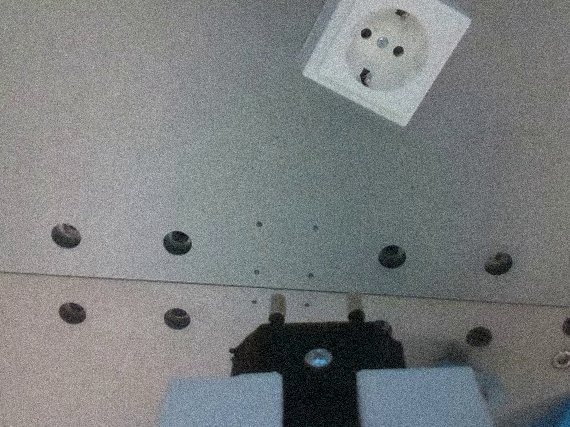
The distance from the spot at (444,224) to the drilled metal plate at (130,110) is 0.205 meters.
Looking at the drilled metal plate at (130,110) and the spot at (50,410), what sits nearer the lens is the drilled metal plate at (130,110).
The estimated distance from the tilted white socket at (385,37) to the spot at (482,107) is 0.085 meters.
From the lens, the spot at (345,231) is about 0.416 meters away.
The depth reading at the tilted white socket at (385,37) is 0.327 meters.
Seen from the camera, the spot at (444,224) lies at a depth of 0.411 meters.
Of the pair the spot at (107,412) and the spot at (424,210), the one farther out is the spot at (107,412).
